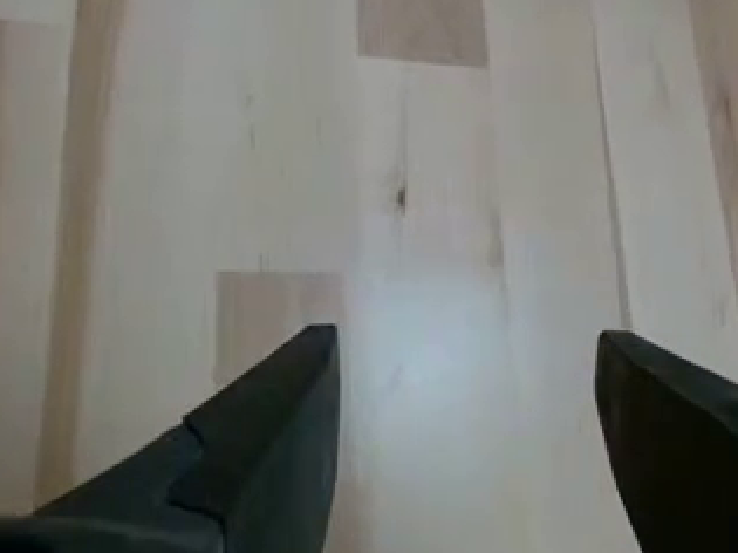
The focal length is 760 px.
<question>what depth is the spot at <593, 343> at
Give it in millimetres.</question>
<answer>245 mm.</answer>
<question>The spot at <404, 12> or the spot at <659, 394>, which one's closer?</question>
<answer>The spot at <659, 394>.</answer>
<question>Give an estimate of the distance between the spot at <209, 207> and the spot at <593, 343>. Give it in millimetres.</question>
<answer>128 mm.</answer>
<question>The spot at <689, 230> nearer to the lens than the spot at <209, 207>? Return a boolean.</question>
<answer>False</answer>
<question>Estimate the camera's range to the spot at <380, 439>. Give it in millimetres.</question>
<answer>222 mm.</answer>
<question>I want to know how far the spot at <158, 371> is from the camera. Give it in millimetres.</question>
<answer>213 mm.</answer>
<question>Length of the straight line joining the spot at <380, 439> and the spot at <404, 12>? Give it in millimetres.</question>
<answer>142 mm.</answer>
